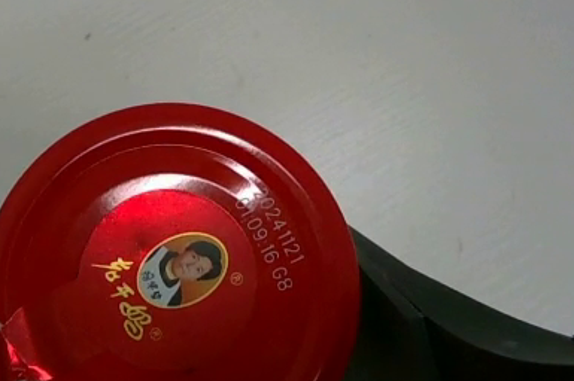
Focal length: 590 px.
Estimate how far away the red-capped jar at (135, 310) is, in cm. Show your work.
True span ≈ 5.9 cm
Edges: (9, 352), (350, 240)
Span in the image = √((350 - 9)² + (352 - 240)²) = 359 px
Depth = focal length · true span / span in the image = 590 · 5.9 / 359 = 9.7 cm
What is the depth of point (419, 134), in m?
0.255
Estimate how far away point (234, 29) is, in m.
0.273
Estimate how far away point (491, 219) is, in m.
0.244
